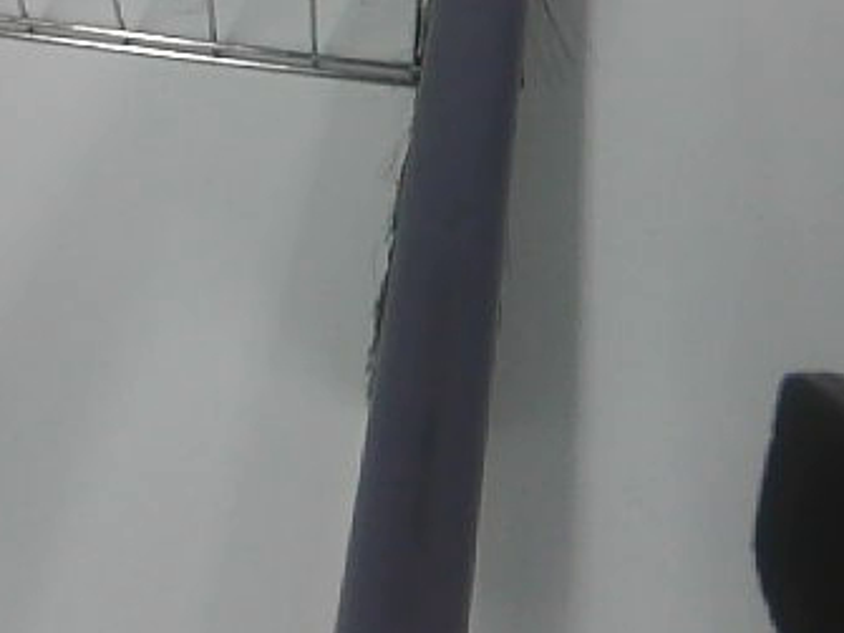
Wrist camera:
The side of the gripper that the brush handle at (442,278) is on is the right.
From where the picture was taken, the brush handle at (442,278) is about 329 mm away.
